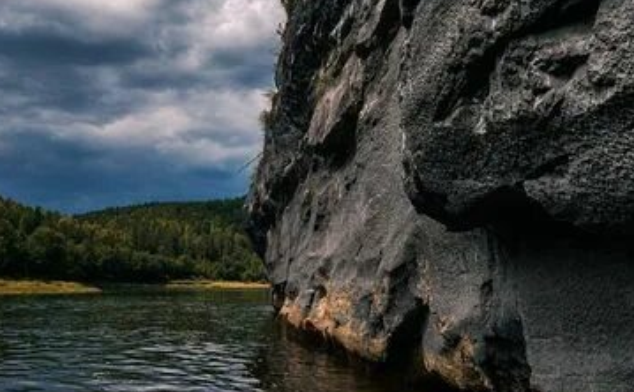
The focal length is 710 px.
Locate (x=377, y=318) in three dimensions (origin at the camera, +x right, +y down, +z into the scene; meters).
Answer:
(1.96, 4.08, 25.24)

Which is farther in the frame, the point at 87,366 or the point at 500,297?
the point at 87,366

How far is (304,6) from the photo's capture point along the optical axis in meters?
40.3

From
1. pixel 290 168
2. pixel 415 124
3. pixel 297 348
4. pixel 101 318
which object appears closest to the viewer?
pixel 415 124

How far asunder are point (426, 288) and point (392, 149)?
5464 millimetres

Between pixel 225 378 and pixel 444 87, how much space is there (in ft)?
48.1

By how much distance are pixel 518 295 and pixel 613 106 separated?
5822 millimetres

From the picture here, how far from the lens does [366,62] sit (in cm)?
2858

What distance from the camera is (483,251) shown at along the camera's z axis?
56.6 ft

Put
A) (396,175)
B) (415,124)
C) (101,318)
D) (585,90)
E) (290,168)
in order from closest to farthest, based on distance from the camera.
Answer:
1. (585,90)
2. (415,124)
3. (396,175)
4. (290,168)
5. (101,318)

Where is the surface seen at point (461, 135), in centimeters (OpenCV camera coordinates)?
(264, -116, 1350)

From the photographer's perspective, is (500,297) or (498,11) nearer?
(498,11)

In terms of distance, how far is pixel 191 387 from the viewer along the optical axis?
22.3m

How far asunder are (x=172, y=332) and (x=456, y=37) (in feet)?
112

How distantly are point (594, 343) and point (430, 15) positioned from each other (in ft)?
22.0

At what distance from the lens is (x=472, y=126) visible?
1315 centimetres

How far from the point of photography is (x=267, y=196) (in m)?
54.5

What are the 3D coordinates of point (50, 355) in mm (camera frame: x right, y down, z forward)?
(-10741, 6382, 28661)

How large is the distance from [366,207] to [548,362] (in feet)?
49.7

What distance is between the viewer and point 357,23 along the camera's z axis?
3010 cm

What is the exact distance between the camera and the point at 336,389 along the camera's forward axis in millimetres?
22453

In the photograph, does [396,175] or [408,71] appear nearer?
[408,71]

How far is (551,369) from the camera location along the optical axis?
13347mm
